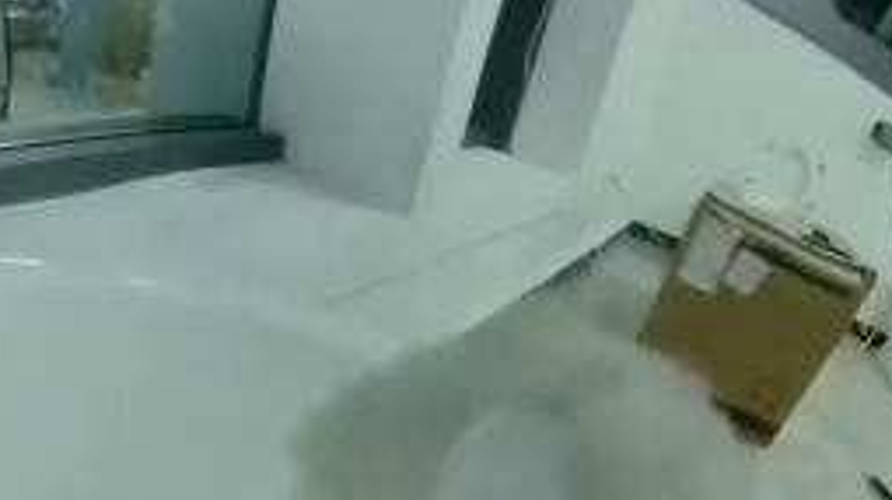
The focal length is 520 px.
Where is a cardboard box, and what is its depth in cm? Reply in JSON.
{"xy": [753, 312], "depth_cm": 129.7}
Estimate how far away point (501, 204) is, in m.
1.050
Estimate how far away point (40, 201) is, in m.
0.509
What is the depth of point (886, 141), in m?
2.198
